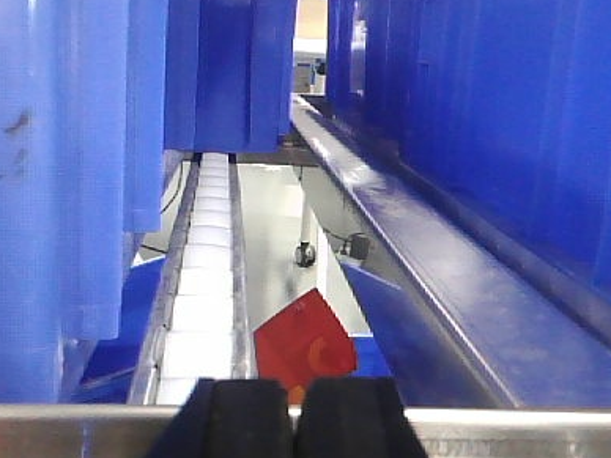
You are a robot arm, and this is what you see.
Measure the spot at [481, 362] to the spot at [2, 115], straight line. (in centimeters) ~17.5 centimeters
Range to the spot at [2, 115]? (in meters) ~0.182 meters
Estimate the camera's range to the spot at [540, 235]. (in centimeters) ~37.7 centimeters
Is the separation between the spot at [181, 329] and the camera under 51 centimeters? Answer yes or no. yes
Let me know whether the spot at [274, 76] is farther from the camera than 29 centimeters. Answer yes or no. yes
